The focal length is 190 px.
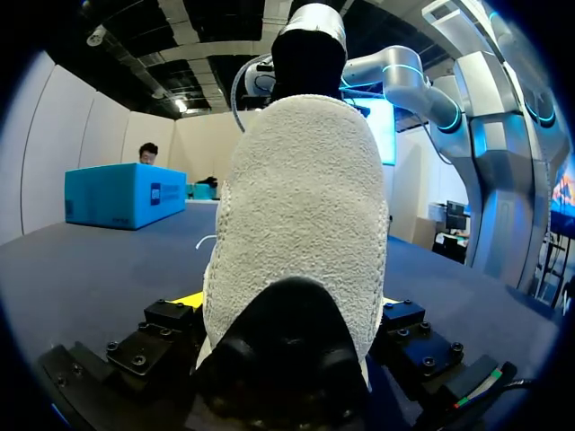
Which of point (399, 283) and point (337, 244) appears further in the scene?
point (399, 283)

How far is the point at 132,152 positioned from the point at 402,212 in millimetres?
3949

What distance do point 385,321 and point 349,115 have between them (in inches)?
3.23

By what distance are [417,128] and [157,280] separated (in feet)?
12.645

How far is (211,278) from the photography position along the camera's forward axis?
0.056 metres

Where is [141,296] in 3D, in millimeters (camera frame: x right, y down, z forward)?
(-128, 68, 122)

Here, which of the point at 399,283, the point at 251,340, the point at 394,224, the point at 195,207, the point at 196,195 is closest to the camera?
the point at 251,340

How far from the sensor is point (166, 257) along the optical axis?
21.7cm

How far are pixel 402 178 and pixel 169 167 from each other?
348.4cm

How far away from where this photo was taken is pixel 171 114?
3665mm

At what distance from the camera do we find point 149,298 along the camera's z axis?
0.124m

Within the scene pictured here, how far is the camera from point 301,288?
48 millimetres

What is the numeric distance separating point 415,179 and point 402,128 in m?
1.285

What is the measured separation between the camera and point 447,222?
167.1cm

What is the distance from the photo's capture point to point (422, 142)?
2.445 metres

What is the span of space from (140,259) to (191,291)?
112 mm

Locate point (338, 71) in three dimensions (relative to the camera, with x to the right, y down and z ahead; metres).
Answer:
(0.051, -0.144, 0.137)

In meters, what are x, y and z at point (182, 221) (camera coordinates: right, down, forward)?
(-0.273, 0.003, 0.452)

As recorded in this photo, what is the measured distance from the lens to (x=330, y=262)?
5.2 cm

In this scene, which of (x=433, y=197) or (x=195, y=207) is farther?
(x=433, y=197)

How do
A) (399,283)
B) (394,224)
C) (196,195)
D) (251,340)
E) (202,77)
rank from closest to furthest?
(251,340)
(399,283)
(196,195)
(394,224)
(202,77)

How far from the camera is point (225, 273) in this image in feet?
0.178
